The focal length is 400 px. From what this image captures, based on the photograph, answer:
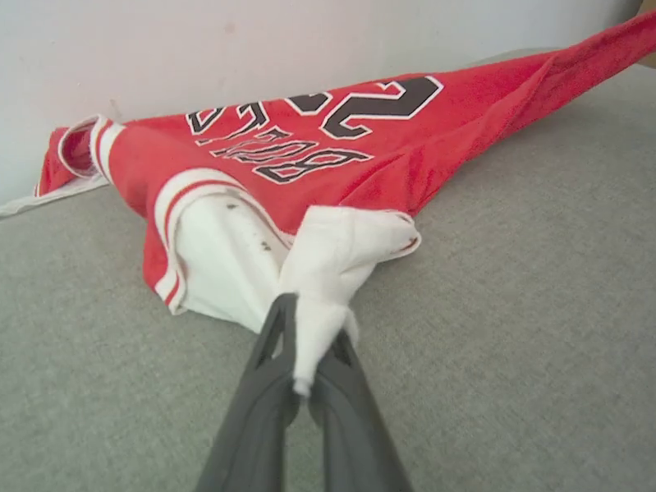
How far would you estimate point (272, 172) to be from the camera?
254mm

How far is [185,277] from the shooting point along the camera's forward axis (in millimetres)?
153

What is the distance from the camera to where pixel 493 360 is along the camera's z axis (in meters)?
0.150

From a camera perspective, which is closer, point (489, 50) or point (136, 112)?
point (136, 112)

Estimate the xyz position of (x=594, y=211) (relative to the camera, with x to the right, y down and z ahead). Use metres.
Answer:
(0.141, -0.018, 0.217)

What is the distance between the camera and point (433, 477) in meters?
0.121

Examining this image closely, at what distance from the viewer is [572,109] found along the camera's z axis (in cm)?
32.0

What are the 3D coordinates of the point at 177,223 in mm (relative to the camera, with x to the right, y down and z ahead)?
(-52, -8, 141)

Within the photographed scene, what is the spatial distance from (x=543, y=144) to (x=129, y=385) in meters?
0.279

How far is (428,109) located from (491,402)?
0.727ft

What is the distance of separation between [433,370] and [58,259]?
0.190 m

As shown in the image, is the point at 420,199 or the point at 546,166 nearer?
the point at 420,199

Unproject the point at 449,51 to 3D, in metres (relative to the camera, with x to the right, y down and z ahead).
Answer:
(0.182, -0.291, 0.609)

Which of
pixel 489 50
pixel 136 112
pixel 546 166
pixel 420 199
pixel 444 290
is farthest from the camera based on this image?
pixel 489 50

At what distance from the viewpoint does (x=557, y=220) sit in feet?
0.690

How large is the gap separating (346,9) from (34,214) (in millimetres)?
387

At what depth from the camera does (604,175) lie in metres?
0.244

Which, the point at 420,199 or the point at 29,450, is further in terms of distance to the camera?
the point at 420,199

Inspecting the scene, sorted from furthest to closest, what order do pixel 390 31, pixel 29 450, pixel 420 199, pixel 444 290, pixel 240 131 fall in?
1. pixel 390 31
2. pixel 240 131
3. pixel 420 199
4. pixel 444 290
5. pixel 29 450

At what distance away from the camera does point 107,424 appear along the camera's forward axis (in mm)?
132

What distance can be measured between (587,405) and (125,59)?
0.408 m

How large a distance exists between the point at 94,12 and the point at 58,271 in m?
0.242

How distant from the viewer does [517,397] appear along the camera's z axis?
0.459 ft
